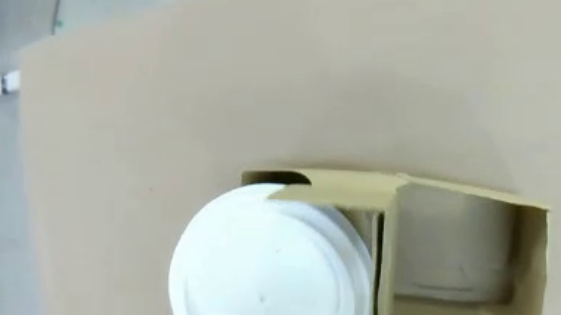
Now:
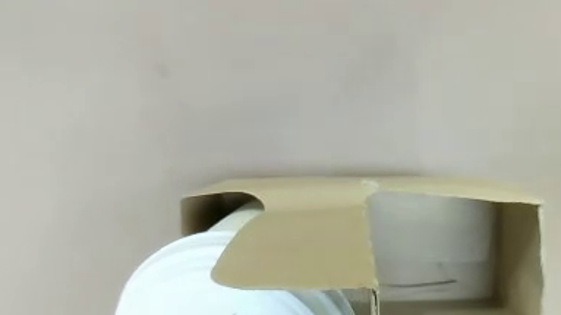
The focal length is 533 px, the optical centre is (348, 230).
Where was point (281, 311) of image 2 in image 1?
out of view
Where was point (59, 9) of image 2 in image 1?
[266, 121]
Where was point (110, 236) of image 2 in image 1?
out of view
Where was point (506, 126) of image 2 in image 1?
out of view
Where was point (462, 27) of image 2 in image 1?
out of view
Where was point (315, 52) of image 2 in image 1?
out of view
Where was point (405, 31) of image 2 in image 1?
out of view
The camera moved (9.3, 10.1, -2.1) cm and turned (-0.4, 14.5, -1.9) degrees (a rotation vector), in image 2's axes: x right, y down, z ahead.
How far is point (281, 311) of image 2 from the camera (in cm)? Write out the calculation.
In image 1: out of view, so can't triangulate
Depth ≈ 22.2 cm
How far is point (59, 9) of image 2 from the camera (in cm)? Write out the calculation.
In image 1: (266, 121)
Lens distortion: too large to triangulate
Depth ≈ 37.9 cm
